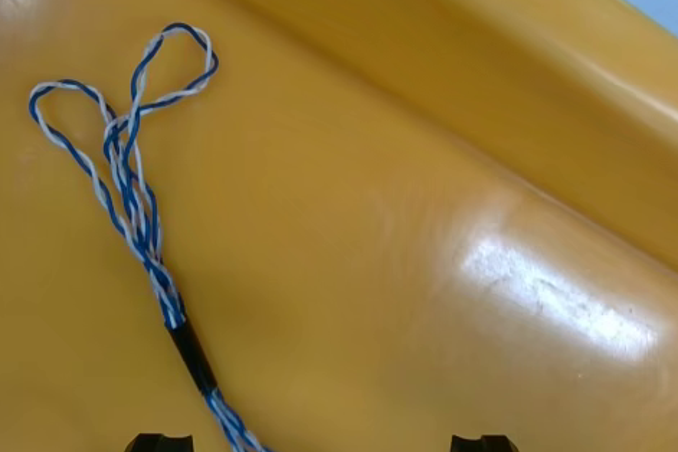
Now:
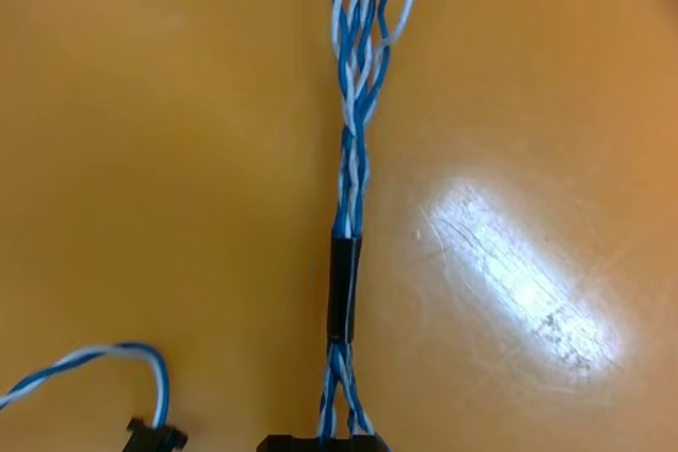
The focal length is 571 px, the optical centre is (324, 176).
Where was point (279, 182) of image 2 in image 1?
[156, 321]
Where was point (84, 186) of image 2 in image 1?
[25, 362]
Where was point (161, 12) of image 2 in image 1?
[44, 237]
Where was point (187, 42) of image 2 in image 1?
[66, 250]
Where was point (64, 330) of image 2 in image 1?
out of view
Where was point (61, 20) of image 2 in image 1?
out of view
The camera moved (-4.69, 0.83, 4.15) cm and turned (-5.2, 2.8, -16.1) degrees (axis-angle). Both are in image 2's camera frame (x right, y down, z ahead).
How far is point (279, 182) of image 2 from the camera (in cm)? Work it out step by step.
Match in image 1: (156, 321)
Lens distortion: small
Corrected for the turn = (156, 321) rotated by (5.2, -2.8, 16.1) degrees = (102, 214)
Disparity in x = 102 − 279 = -177 px
Pixels from centre = 102 − 324 = -222 px
Depth = (focal length × move right − pixels from centre × move ahead) / disparity = (571 × (-4.69) − (-222) × 4.15) / (-177) = (-2677.99 − (-921.3)) / (-177) = -1756.69 / (-177) = 9.9 cm
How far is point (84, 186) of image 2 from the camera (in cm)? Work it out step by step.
Match in image 1: (25, 362)
Lens distortion: small
Corrected for the turn = (25, 362) rotated by (5.2, -2.8, 16.1) degrees = (-39, 217)
Disparity in x = -39 − 84 = -123 px
Pixels from centre = -39 − 324 = -363 px
Depth = (focal length × move right − pixels from centre × move ahead) / disparity = (571 × (-4.69) − (-363) × 4.15) / (-123) = (-2677.99 − (-1506.45)) / (-123) = -1171.54 / (-123) = 9.5 cm
